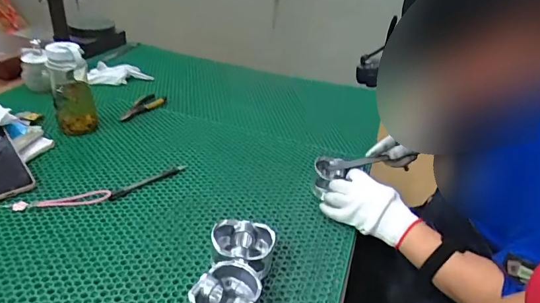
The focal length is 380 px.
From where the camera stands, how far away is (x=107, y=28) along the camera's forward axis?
1200 millimetres

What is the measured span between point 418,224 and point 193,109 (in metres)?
0.583

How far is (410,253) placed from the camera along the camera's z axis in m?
0.571

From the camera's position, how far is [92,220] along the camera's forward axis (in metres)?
0.589

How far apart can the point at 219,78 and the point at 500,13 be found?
2.522 ft

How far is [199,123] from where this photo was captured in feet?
2.911

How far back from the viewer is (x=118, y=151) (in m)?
0.757

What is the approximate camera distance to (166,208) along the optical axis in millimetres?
627

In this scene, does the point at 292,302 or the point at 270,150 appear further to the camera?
the point at 270,150

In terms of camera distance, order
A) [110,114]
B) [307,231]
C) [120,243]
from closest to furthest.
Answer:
1. [120,243]
2. [307,231]
3. [110,114]

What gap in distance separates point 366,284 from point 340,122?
0.472 meters

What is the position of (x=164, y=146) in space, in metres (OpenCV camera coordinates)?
(-0.217, -0.009, 0.792)

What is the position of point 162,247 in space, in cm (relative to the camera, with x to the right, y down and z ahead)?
(-15.8, 14.1, 55.5)

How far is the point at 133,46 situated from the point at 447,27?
973 millimetres

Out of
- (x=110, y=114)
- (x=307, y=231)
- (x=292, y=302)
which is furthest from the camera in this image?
(x=110, y=114)

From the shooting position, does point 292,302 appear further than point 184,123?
No

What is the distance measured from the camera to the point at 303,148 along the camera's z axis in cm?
85.4

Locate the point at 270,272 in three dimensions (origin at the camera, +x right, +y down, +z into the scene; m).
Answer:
(0.002, 0.170, 0.532)

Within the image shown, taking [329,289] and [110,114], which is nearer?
[329,289]

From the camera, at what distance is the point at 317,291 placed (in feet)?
1.679

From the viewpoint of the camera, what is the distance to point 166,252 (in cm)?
54.6

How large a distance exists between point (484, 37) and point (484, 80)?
0.074 metres

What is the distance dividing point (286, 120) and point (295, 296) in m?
0.665
